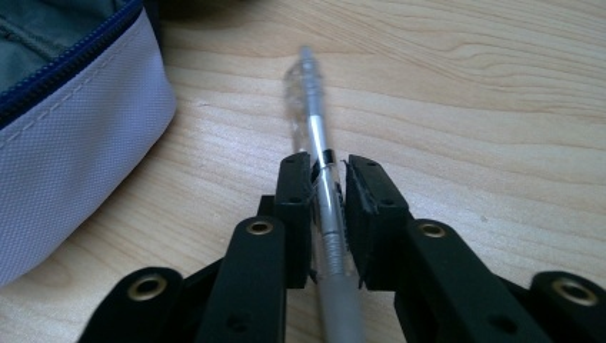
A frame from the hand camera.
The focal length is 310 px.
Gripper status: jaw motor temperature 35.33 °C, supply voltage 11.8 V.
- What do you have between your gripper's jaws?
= A clear and grey pen
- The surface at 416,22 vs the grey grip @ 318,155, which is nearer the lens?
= grey grip @ 318,155
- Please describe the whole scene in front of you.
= My black gripper jaws, with brass-coloured rings at their joints, reach in from the bottom and close around a clear and grey pen. The surface beneath is light with a wood-grain pattern. At the left is part of a fabric bag or pouch with a pale lavender side, a dark blue zip and a dark green top.
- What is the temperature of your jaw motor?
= My jaw motor is at 35.33 °C.
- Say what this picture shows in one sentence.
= A black gripper has its jaws around a clear and grey pen on a light wood-grain surface, with part of a fabric bag or pouch at the left.
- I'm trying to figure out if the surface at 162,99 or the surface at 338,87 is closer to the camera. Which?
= surface at 162,99
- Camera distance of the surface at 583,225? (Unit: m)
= 0.113
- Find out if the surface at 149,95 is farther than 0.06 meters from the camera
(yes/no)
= Yes.
